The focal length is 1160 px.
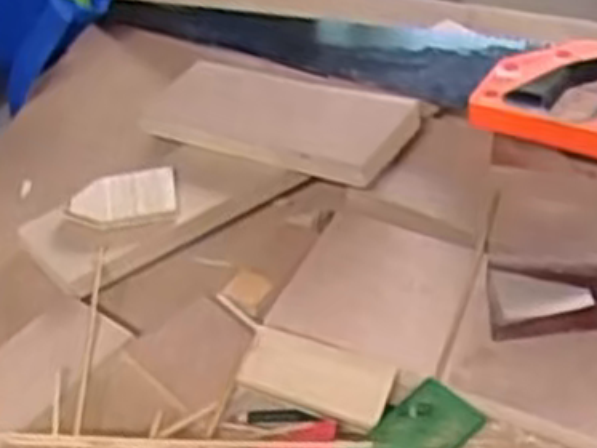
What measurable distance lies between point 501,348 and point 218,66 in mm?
342

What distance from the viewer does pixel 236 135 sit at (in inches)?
33.18

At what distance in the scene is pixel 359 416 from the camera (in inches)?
26.81

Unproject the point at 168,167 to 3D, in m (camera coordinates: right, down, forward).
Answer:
(-0.093, -0.041, 0.835)

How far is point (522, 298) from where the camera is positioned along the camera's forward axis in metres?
0.72

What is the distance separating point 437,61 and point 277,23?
0.15m

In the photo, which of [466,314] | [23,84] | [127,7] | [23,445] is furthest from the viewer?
[127,7]

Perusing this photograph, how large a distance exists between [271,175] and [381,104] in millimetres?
105

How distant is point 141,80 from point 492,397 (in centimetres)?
39.8

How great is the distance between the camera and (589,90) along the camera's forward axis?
90.8 cm

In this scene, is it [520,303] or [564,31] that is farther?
[564,31]

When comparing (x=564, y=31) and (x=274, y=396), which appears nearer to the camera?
(x=274, y=396)

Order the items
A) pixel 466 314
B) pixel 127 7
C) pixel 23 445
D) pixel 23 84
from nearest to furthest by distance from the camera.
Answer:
pixel 23 445
pixel 466 314
pixel 23 84
pixel 127 7

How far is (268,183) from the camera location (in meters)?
0.82

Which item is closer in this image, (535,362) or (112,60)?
(535,362)

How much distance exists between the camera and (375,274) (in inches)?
30.16

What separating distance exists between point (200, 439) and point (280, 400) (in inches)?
2.09

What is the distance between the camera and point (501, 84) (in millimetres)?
858

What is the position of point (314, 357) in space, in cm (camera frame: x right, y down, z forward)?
(1.0, 8.2, 70.4)

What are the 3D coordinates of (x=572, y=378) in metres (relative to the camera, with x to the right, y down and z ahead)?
(0.166, 0.094, 0.698)

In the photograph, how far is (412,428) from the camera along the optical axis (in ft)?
2.26

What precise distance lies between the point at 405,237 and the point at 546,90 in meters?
0.16

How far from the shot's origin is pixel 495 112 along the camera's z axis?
0.83 m
